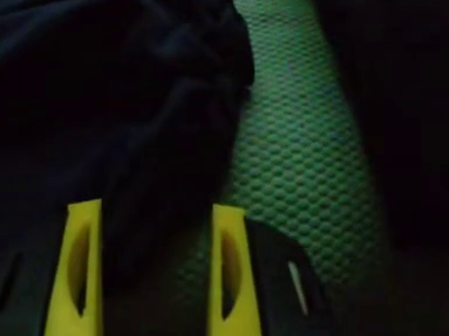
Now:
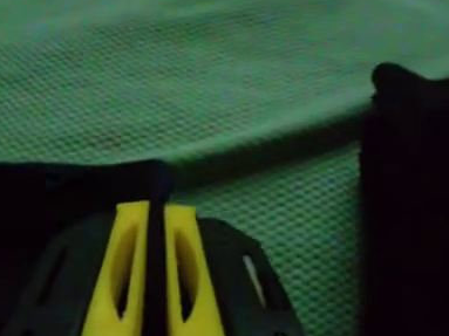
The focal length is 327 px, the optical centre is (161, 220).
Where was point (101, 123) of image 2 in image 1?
out of view
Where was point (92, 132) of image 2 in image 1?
out of view
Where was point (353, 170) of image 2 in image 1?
out of view
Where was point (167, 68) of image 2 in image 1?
out of view
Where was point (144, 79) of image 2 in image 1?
out of view
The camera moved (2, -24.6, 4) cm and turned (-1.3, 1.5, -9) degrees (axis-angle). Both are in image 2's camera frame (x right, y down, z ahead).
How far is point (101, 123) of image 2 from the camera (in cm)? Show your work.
Match in image 1: out of view, so can't triangulate
Estimated depth ~ 26.9 cm
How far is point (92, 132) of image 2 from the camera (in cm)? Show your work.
Match in image 1: out of view, so can't triangulate
Estimated depth ~ 26.6 cm
